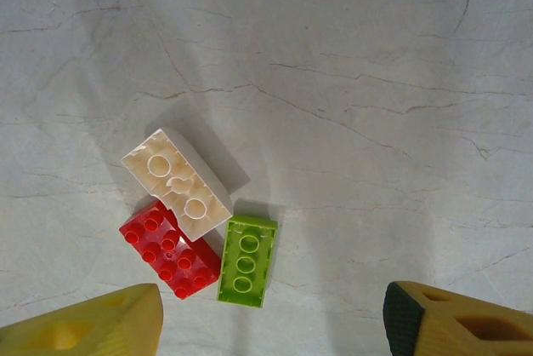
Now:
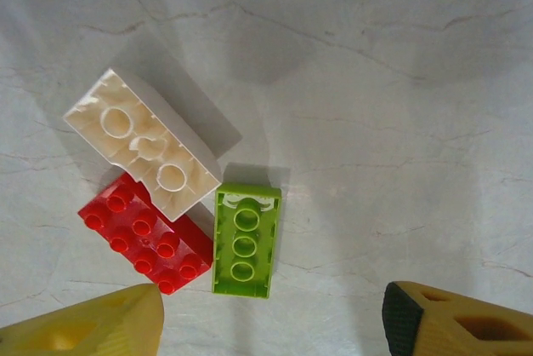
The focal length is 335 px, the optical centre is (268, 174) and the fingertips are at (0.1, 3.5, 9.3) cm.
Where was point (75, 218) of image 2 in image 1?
[113, 232]
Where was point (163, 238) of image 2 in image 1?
[183, 253]
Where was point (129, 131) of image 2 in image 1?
[167, 172]
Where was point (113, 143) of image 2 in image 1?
[154, 179]
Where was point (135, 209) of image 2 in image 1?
[164, 230]
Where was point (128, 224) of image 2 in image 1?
[158, 241]
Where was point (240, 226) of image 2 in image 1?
[243, 248]
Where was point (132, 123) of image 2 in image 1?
[170, 167]
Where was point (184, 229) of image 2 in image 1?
[200, 248]
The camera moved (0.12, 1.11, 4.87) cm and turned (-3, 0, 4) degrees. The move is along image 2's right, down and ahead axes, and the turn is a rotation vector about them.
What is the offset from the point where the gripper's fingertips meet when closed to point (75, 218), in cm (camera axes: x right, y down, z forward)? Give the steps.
Same point in image 1: (113, 232)
Lens distortion: small
Without the rotation = (113, 232) rotated by (3, 0, -4) degrees = (118, 225)
Shift in x = 118 - 75 = 43 px
Pixels from centre = 118 - 268 = -150 px
Depth = (focal length * move right - pixels from centre * move ahead) / shift = (335 * 0.12 - (-150) * 4.87) / 43 = (40.2 - (-730.5)) / 43 = 770.7 / 43 = 17.9 cm
Right of the camera = (x - centre x) * depth / focal length = (75 - 268) * 17.9 / 335 = -10.3 cm
Down from the camera = (y - centre y) * depth / focal length = (218 - 174) * 17.9 / 335 = 2.4 cm
Offset = (right, down, depth) - fingertips = (-10.3, 2.4, 17.9) - (0.1, 3.5, 9.3) = (-10.4, -1.1, 8.6) cm
If I closed now, would that point be between the fingertips? no
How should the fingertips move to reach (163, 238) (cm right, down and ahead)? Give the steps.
Same point in image 1: (183, 253)
Lens distortion: small
Without the rotation = (183, 253) rotated by (3, 0, -4) degrees = (189, 240)
Shift in x = 189 - 163 = 26 px
Pixels from centre = 189 - 268 = -79 px
Depth = (focal length * move right - pixels from centre * move ahead) / shift = (335 * 0.12 - (-79) * 4.87) / 26 = (40.2 - (-384.73)) / 26 = 424.93 / 26 = 16.3 cm
Right of the camera = (x - centre x) * depth / focal length = (163 - 268) * 16.3 / 335 = -5.1 cm
Down from the camera = (y - centre y) * depth / focal length = (238 - 174) * 16.3 / 335 = 3.1 cm
Offset = (right, down, depth) - fingertips = (-5.1, 3.1, 16.3) - (0.1, 3.5, 9.3) = (-5.2, -0.4, 7.0) cm
If I closed now, would that point be between the fingertips? no
